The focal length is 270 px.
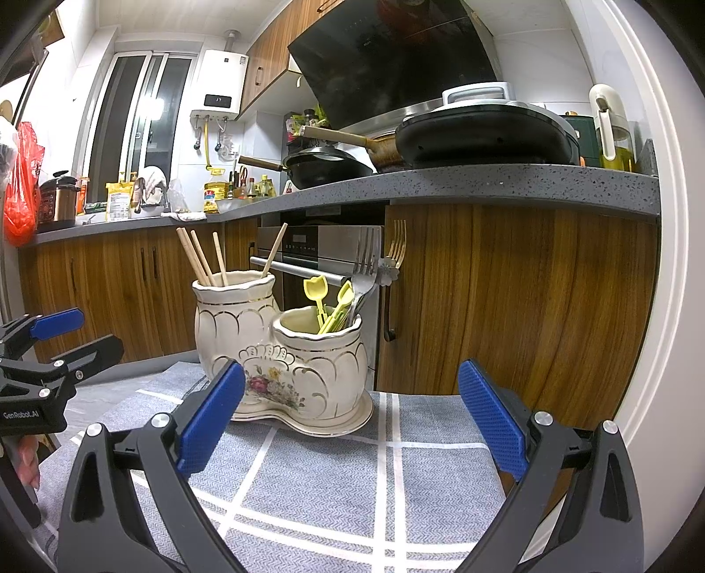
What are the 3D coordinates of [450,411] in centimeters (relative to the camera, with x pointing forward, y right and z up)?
(28.0, 11.9, -14.4)

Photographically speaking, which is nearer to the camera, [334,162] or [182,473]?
[182,473]

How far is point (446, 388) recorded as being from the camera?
0.411m

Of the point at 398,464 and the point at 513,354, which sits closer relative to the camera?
the point at 398,464

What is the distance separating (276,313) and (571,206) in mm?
356

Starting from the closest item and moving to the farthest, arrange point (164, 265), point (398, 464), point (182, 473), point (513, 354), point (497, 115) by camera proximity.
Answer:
point (182, 473) < point (398, 464) < point (497, 115) < point (513, 354) < point (164, 265)

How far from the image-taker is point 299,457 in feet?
0.710

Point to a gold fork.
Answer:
[399, 243]

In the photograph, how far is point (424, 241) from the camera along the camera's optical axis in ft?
1.356

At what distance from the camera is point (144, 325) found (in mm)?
1051

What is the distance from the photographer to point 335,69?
0.954m

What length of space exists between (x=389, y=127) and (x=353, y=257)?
833mm

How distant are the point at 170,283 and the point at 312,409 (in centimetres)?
124.0

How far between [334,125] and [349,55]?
41.8cm

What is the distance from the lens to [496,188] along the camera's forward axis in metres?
0.284

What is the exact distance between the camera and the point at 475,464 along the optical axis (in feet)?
0.640

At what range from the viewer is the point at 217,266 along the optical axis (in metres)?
1.275

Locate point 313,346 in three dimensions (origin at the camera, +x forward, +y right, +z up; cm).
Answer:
(21.3, -2.9, -4.6)
